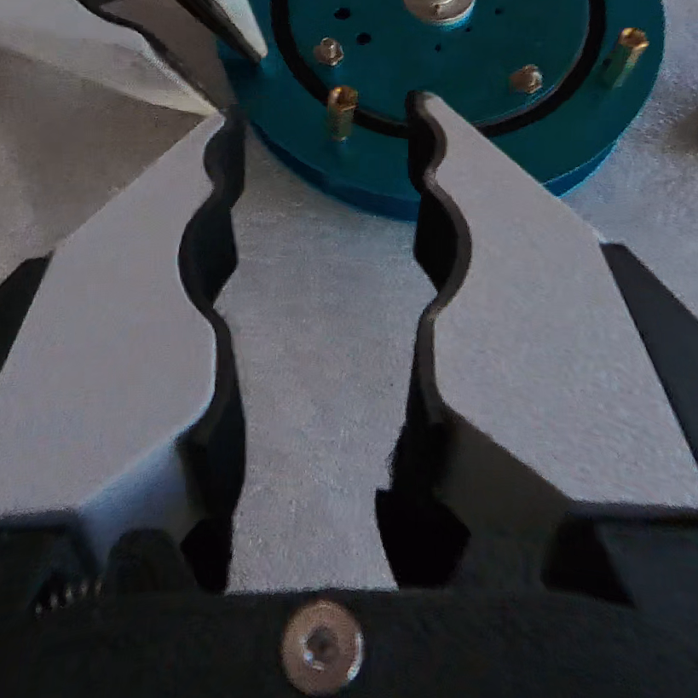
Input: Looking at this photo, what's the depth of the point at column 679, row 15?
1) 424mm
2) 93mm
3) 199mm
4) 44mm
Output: 3)
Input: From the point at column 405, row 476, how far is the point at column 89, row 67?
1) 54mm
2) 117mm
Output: 2)
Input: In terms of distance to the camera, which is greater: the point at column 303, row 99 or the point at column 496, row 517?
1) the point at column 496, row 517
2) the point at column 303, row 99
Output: 2)
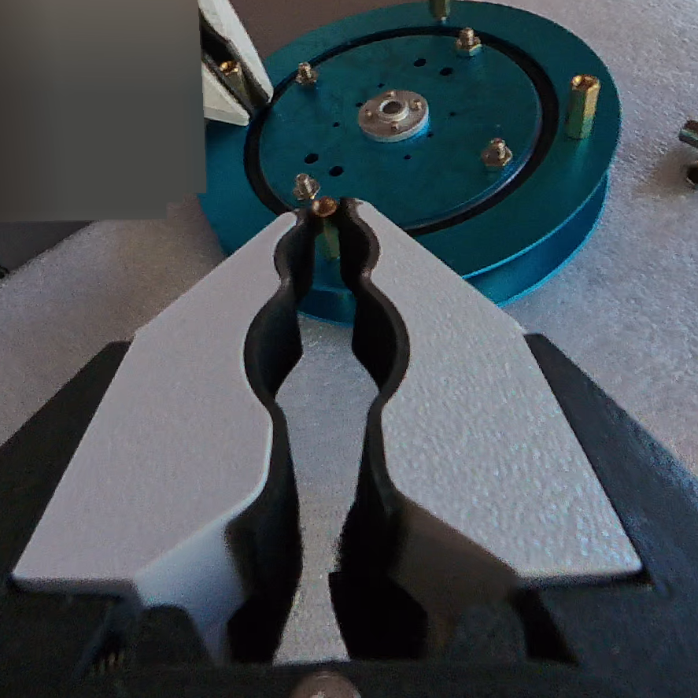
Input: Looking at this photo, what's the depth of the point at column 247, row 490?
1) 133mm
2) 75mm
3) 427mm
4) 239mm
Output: 2)
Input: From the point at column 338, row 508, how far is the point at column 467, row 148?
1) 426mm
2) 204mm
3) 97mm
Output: 3)
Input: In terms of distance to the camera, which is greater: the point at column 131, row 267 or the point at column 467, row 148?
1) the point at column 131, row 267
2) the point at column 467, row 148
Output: 1)
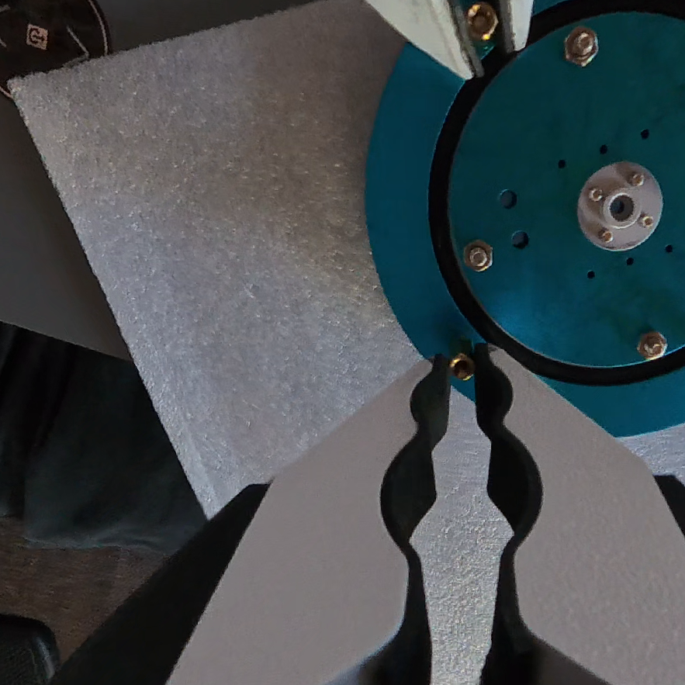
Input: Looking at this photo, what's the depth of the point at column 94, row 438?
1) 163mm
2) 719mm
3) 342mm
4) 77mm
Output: 3)
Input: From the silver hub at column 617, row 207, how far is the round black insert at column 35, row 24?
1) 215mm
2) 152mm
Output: 2)
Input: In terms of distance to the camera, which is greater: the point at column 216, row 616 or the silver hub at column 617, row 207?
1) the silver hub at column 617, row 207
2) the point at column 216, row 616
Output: 1)
